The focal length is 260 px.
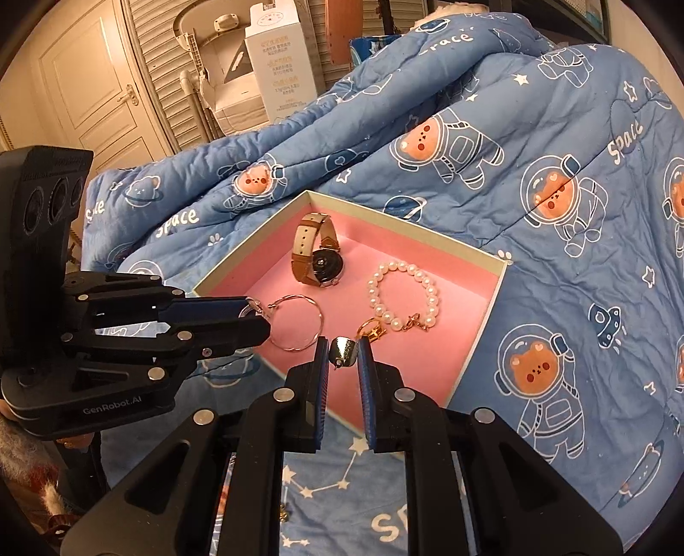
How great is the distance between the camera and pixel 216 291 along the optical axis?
0.691 feet

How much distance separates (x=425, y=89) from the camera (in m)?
0.225

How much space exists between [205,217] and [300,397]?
0.279 metres

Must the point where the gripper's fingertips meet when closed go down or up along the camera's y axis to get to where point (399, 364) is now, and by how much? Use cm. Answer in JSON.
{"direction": "down", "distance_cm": 2.8}

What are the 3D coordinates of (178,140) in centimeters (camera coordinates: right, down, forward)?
(-87.9, -73.4, 108.4)

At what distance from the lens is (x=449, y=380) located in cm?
16.6

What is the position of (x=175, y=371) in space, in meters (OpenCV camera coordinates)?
(-0.067, 0.038, 0.085)

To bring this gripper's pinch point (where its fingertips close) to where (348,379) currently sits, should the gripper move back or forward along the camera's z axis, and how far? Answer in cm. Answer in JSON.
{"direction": "forward", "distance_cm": 5.2}

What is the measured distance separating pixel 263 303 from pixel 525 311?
9.20 inches

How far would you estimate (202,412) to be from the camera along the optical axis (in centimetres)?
6.6

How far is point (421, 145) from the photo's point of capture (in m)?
0.227

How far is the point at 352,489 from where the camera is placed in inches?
5.03

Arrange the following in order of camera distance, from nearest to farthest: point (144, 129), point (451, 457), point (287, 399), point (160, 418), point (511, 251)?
point (451, 457)
point (287, 399)
point (160, 418)
point (511, 251)
point (144, 129)

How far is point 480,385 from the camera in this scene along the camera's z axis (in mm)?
157

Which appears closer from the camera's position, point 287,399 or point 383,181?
point 287,399

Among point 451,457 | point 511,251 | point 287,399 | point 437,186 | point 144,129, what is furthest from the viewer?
point 144,129

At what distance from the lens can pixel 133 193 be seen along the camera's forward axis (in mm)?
247

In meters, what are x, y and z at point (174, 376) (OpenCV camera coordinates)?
(-0.066, 0.040, 0.084)

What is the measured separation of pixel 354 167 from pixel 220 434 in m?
0.283

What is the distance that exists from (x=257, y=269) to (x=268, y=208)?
103 millimetres

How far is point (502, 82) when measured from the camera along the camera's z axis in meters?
0.157

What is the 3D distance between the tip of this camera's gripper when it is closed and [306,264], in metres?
0.090

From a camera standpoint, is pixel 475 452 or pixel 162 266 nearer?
pixel 475 452

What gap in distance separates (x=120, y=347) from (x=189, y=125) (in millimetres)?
1416

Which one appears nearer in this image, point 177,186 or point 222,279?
point 222,279

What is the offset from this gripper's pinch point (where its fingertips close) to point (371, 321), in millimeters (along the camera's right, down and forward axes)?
(23, 0, 78)

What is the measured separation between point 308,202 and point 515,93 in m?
0.234
